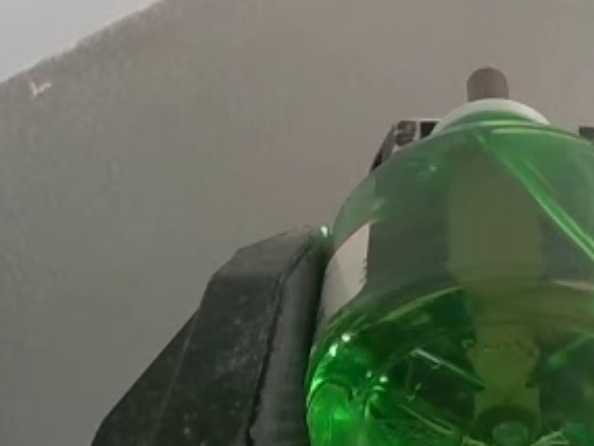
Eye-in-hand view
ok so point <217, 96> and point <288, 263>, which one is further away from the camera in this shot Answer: Point <217, 96>
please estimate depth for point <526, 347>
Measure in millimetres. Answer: 75 millimetres
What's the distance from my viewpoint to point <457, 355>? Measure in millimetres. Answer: 77 millimetres
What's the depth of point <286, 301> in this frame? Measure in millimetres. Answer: 80 millimetres
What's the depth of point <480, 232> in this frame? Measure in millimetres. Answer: 77 millimetres
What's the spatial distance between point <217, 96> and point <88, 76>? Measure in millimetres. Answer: 103 millimetres
